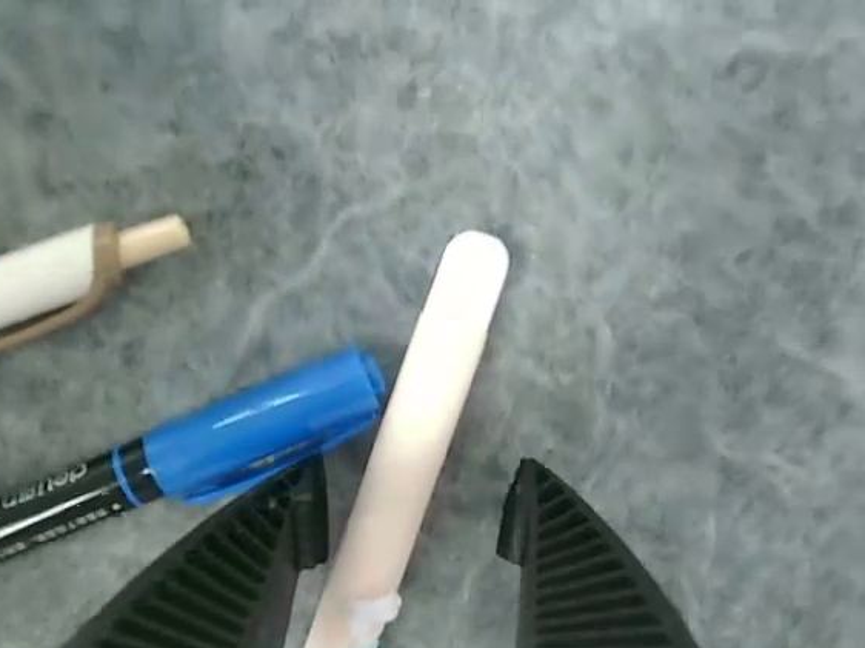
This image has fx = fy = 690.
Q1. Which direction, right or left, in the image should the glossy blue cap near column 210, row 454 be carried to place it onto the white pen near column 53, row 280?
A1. left

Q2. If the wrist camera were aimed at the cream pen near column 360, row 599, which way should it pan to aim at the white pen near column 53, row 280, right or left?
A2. left

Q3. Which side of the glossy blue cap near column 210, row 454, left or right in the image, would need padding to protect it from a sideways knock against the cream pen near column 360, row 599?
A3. right

